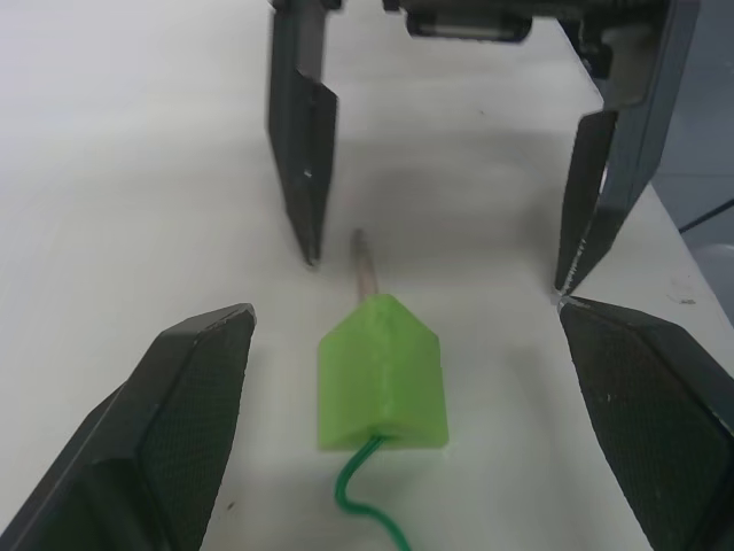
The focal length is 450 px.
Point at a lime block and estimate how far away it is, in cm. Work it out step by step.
Position in the image: (381, 374)
Edge pixels: (379, 294), (383, 435)
Span in pixels = sqrt((383 - 379)**2 + (435 - 294)**2) = 141 px
True span ~ 2.9 cm
Depth = focal length * true span / span in pixels = 450 * 2.9 / 141 = 9.3 cm
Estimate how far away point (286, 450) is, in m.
0.105
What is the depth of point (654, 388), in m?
0.068
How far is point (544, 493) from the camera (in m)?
0.097
